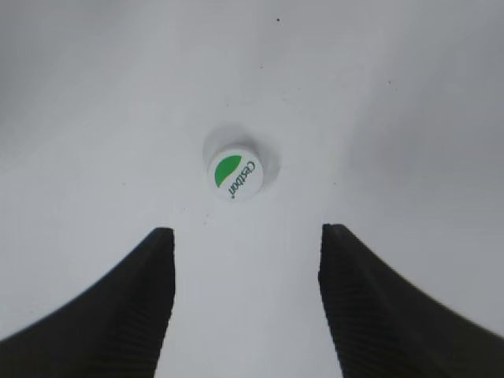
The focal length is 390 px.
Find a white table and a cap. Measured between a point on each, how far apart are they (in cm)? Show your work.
White table: at (409, 103), depth ≈ 20.4 cm
Cap: at (235, 176), depth ≈ 20.1 cm
Difference across the image ≈ 9.9 cm
Depth difference = 20.4 − 20.1 = 0.3 cm
Distance = √(difference across the image² + depth difference²) = √(9.9² + 0.3²) = 9.9 cm
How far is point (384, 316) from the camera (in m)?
0.07
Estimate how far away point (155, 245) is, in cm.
10.2
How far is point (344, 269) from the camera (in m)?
0.10
